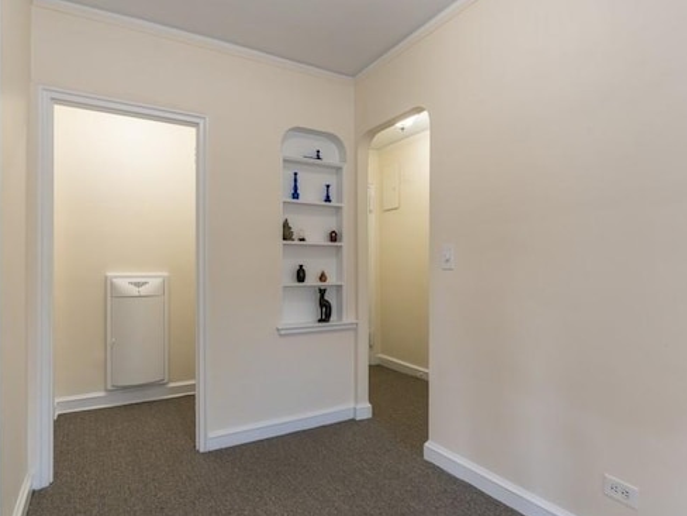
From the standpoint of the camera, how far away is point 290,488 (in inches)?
91.3

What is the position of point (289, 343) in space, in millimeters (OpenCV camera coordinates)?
(-378, 607, 3124)

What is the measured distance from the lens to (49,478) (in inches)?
94.5

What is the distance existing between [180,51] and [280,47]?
0.62 meters

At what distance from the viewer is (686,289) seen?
4.74 ft

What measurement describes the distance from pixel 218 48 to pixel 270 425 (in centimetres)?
252

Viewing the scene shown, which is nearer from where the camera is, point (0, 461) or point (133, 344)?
point (0, 461)

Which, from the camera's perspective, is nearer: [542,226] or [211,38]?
[542,226]

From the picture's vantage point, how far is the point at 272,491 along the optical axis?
2.29 metres

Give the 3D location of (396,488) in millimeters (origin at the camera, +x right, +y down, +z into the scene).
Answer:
(285, 1224, 2286)

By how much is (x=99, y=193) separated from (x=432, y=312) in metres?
2.95

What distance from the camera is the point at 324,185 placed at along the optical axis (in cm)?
343

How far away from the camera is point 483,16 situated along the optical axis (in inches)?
88.9

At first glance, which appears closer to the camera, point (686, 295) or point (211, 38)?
point (686, 295)

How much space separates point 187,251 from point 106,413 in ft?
4.82

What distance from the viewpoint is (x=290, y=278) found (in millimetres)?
3290

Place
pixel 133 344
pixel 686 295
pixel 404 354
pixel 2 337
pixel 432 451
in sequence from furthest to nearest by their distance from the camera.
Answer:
pixel 404 354 → pixel 133 344 → pixel 432 451 → pixel 2 337 → pixel 686 295

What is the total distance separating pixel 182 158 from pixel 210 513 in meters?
3.03

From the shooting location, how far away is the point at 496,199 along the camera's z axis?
219cm

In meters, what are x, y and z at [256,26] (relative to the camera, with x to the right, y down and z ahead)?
(-0.51, -1.39, 2.70)

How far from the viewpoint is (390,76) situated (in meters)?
2.97

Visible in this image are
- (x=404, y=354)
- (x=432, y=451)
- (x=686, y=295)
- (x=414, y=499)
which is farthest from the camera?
(x=404, y=354)

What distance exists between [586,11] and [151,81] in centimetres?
234
